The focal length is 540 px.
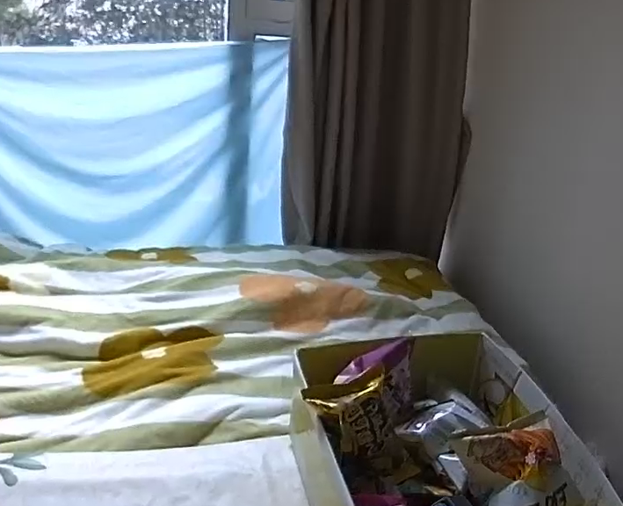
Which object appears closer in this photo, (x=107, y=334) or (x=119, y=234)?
(x=107, y=334)

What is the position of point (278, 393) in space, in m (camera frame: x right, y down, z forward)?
(-0.058, 0.258, 0.981)

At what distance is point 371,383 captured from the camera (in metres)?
0.496

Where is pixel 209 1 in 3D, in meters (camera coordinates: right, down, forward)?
(-0.280, -0.806, 1.567)

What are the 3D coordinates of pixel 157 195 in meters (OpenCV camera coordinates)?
(-0.492, -0.195, 1.711)

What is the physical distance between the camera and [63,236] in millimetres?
1649

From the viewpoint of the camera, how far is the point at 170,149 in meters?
1.676

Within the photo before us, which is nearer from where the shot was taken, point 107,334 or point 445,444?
point 445,444

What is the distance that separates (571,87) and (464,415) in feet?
3.313

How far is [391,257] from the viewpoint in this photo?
64.63 inches

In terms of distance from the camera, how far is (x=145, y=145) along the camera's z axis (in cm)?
164.8

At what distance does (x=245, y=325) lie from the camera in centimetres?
116.6

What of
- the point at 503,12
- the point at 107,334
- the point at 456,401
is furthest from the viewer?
the point at 503,12

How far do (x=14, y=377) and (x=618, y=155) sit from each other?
4.389ft

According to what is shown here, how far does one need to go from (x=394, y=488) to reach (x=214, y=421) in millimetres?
498

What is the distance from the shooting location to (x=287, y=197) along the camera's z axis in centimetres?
170.7

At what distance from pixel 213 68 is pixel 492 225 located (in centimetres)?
95.9

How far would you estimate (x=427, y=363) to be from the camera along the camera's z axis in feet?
2.093

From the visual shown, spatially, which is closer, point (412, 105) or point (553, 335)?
point (553, 335)

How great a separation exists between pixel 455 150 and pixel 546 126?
41.7 cm

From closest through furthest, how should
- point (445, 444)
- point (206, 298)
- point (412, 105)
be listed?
point (445, 444), point (206, 298), point (412, 105)

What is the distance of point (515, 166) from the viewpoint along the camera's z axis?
1.422 m

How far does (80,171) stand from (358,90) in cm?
90.0
